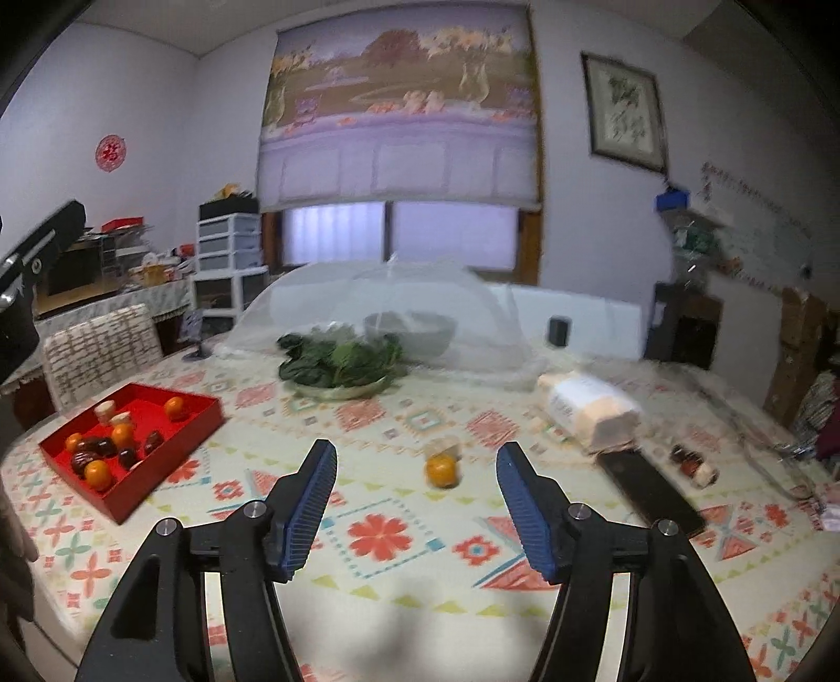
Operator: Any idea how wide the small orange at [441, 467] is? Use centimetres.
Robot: 3.1
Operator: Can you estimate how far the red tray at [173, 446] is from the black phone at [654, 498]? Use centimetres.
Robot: 51.8
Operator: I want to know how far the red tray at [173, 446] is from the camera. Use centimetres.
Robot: 27.8
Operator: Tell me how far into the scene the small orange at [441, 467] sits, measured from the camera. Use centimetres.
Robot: 28.9
